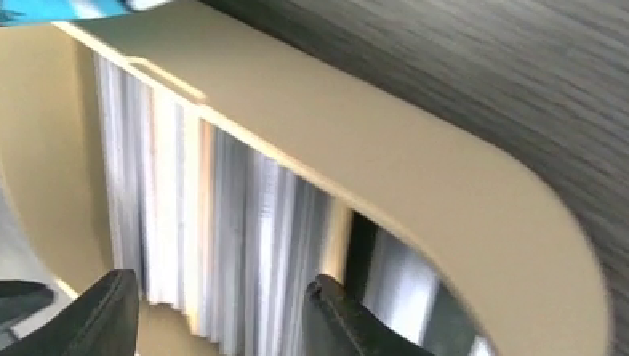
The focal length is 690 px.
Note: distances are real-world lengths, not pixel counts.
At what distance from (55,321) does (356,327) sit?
47 millimetres

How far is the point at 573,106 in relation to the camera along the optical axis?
134mm

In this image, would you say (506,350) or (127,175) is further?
(127,175)

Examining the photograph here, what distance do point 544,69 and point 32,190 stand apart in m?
0.175

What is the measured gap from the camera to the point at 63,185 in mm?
241

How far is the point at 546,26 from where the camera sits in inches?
5.19

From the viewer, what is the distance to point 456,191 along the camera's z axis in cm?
12.3

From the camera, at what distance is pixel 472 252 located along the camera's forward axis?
4.50 inches

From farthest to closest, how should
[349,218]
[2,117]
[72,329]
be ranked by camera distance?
[2,117] > [349,218] > [72,329]

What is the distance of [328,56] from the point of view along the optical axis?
0.556ft

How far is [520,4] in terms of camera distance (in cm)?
13.3

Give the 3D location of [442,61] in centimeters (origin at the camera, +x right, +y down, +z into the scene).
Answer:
(2.6, -2.4, 14.9)

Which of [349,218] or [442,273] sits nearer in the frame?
[442,273]

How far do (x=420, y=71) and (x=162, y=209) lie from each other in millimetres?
78

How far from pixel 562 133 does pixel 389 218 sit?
45 millimetres

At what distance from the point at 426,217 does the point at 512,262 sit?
0.054ft

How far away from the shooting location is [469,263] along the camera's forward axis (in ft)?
0.368

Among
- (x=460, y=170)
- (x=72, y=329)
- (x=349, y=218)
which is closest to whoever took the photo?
(x=72, y=329)

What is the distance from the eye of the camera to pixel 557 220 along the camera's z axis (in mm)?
131

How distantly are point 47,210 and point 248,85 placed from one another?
0.128 metres

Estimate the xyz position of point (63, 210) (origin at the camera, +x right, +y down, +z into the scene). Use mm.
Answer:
(-91, 12, 242)

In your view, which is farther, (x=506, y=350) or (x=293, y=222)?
(x=293, y=222)

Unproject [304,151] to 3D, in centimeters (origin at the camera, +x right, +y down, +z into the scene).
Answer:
(-0.2, -0.5, 12.5)
